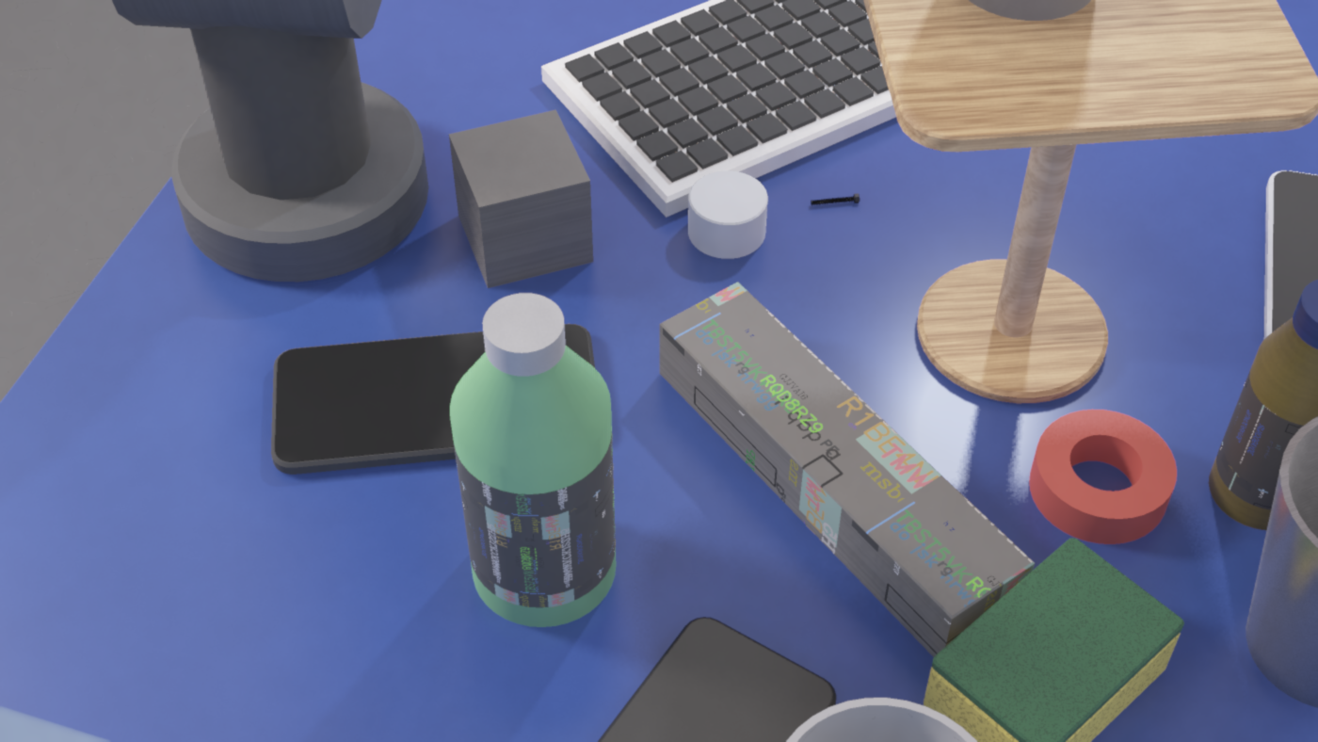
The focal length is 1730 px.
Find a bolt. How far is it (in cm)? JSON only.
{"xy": [837, 200], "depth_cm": 90.5}
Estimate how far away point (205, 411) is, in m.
0.814
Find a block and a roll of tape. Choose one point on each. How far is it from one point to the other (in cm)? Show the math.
Block: pixel (522, 198), depth ≈ 83.0 cm
Roll of tape: pixel (1090, 503), depth ≈ 75.5 cm
Difference across the image ≈ 29.0 cm
Depth difference = 83.0 − 75.5 = 7.5 cm
Distance = √(difference across the image² + depth difference²) = √(29.0² + 7.5²) = 30.0 cm
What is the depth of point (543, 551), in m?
0.694
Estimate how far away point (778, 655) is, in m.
0.717
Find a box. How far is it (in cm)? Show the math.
Pixel: (840, 467)
Edge pixels: (787, 504), (878, 415)
Apparent span = √((878 − 787)² + (504 − 415)²) = 127 px
Actual span ≈ 5.6 cm
Depth = focal length × actual span ÷ apparent span = 1730 × 5.6 ÷ 127 = 76.3 cm
